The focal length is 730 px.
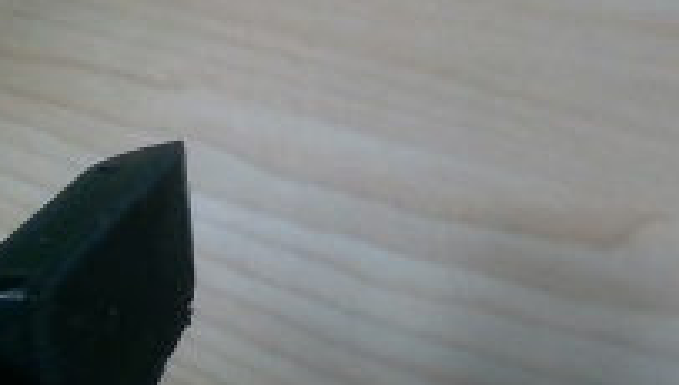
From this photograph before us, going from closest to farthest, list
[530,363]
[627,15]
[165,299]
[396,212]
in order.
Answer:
[165,299] → [530,363] → [396,212] → [627,15]

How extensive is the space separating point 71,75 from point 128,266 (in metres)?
0.158

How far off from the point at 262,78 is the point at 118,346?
0.472ft

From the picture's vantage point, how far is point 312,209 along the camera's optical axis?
18.9 centimetres

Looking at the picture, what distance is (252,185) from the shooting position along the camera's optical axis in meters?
0.194

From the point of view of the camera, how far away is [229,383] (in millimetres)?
168

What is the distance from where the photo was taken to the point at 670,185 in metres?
0.181

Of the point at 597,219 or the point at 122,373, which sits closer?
the point at 122,373

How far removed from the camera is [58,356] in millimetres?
67

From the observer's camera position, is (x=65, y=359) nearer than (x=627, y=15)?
Yes

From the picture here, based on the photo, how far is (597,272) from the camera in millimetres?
171

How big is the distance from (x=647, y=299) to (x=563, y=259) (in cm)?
2.1

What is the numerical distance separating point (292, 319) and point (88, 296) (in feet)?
0.344

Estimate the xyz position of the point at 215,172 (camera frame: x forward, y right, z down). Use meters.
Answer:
(0.197, -0.032, -0.006)

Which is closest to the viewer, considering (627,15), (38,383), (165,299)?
(38,383)

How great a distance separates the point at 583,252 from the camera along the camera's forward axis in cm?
17.4

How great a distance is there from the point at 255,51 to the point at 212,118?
2.6 cm

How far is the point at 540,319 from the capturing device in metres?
0.167

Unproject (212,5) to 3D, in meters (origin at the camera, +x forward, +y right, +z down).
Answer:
(0.230, -0.040, -0.059)

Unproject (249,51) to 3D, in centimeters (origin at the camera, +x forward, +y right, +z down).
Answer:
(21.8, -2.7, -4.2)

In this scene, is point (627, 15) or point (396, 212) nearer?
point (396, 212)

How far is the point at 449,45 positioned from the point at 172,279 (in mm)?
144

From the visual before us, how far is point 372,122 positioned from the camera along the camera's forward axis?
0.201 metres
